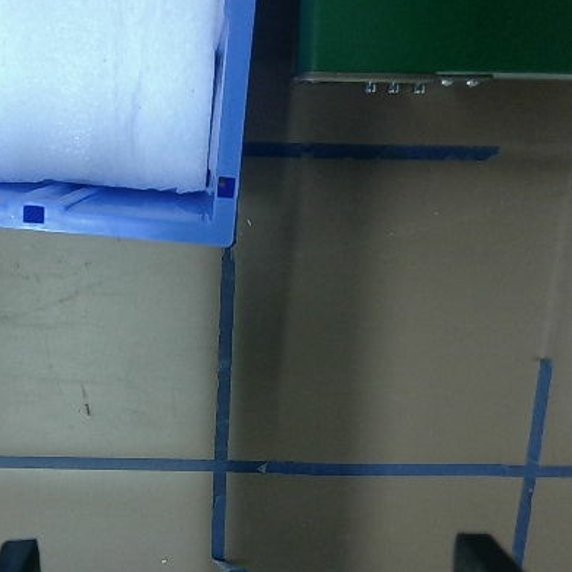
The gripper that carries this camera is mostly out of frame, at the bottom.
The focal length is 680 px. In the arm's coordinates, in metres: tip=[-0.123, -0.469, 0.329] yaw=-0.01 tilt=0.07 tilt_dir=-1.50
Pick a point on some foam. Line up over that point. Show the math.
Foam: pixel (83, 57)
Going straight down, the gripper lands at: (206, 304)
Gap right in the image ≈ -0.074 m
Gap up in the image ≈ 0.165 m
Image right, in the arm's axes = (cos(yaw), sin(yaw)) = (cos(-0.01), sin(-0.01)) = (1.000, -0.010)
Image up, in the arm's axes = (-sin(yaw), cos(yaw)) = (0.010, 1.000)
Move = gap right × image right + gap up × image up = -0.074 × (1.000, -0.010) + 0.165 × (0.010, 1.000) = (-0.072, 0.166) m
Target = tip + move = (-0.123, -0.469) + (-0.072, 0.166) = (-0.195, -0.303) m
Length of the move = √((-0.072)² + 0.166²) = 0.181 m
Lined up to begin with (within 0.02 m)? 0.181 ≥ 0.02, so no
